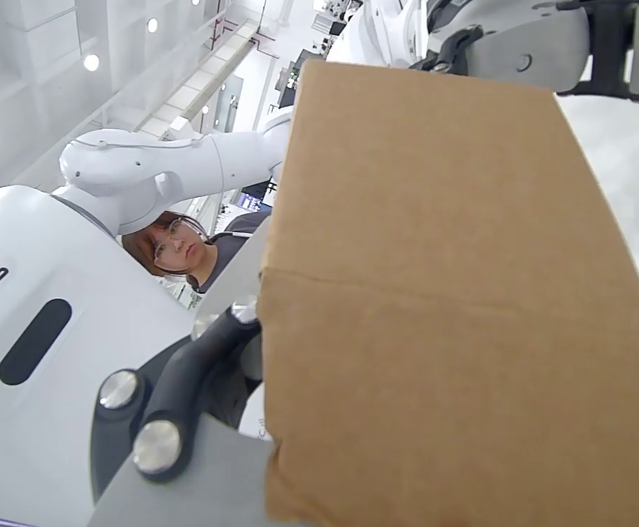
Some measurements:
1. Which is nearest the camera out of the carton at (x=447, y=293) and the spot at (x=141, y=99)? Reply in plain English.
That's the carton at (x=447, y=293).
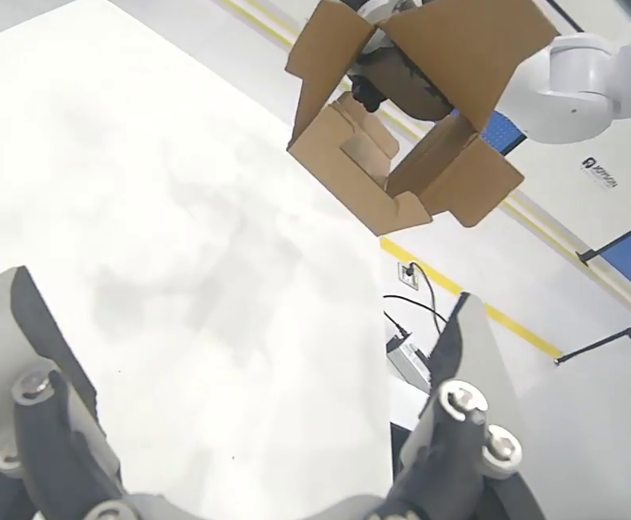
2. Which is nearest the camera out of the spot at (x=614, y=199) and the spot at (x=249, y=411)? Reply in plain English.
That's the spot at (x=249, y=411).
